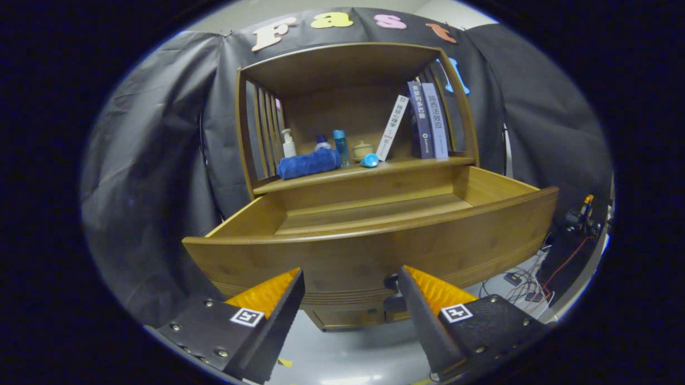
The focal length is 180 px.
Comparing the rolled blue towel near [309, 163] and pixel [275, 108], the more distant object is pixel [275, 108].
Comparing the wooden drawer near [369, 248] and the countertop near [415, 163], the more distant object is the countertop.
Comparing pixel [333, 170] and the beige jar near [362, 149], the more distant object is the beige jar near [362, 149].
Comparing pixel [292, 165] and the white pump bottle near [288, 143], the more distant object is the white pump bottle near [288, 143].
Comparing pixel [320, 228] and pixel [240, 218], the more distant object is pixel [320, 228].
Comparing pixel [479, 117] and pixel [354, 199], the more distant object is pixel [479, 117].
